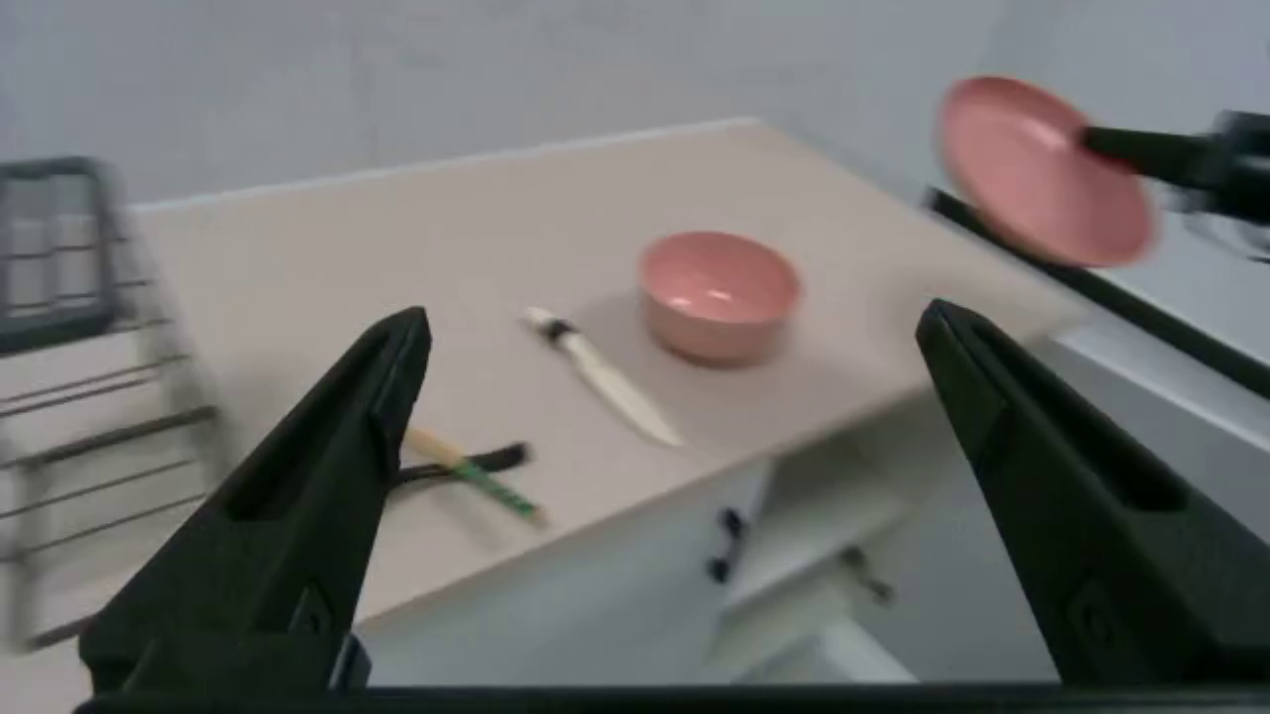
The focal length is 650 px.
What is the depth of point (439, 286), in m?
0.646
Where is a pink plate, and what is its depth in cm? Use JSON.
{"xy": [1060, 199], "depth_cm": 48.9}
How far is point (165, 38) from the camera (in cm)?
63.7
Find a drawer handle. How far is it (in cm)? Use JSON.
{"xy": [721, 566], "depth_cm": 63.2}
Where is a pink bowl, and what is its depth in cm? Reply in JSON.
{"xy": [717, 278], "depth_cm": 63.9}
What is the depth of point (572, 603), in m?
0.525
